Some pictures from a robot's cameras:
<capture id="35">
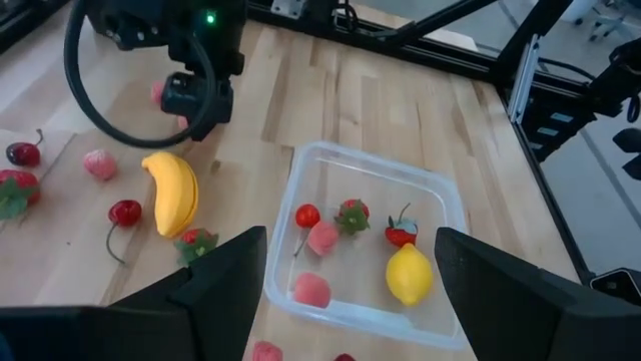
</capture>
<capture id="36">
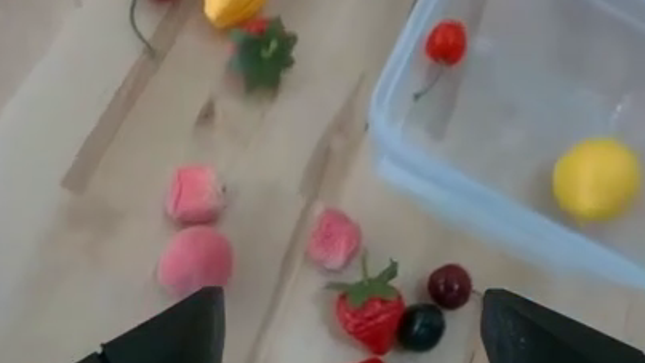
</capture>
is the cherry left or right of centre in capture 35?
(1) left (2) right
(1) left
